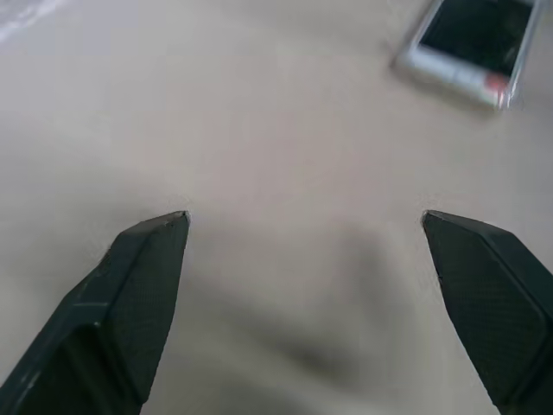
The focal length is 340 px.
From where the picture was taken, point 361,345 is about 10.2 cm away.
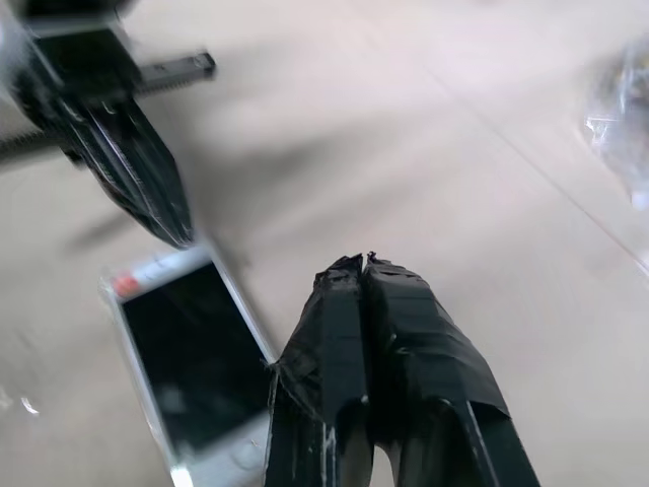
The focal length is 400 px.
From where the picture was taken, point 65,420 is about 17.3 cm away.
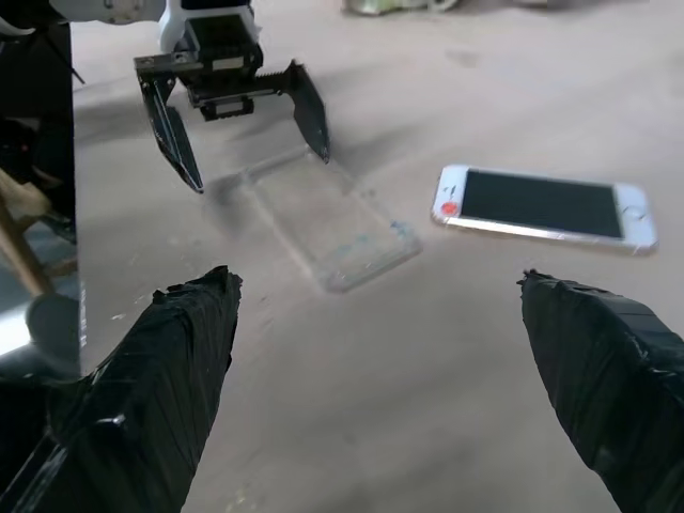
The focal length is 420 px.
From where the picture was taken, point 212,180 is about 28.4 cm away.
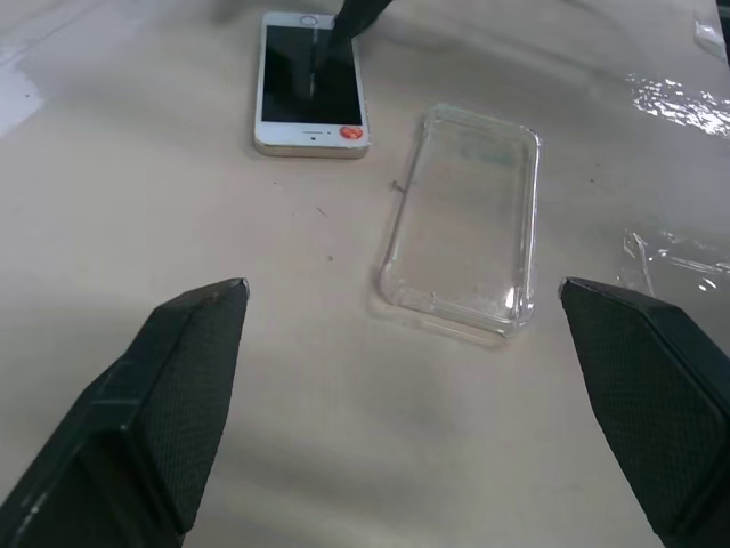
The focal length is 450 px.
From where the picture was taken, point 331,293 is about 16.9 cm away.
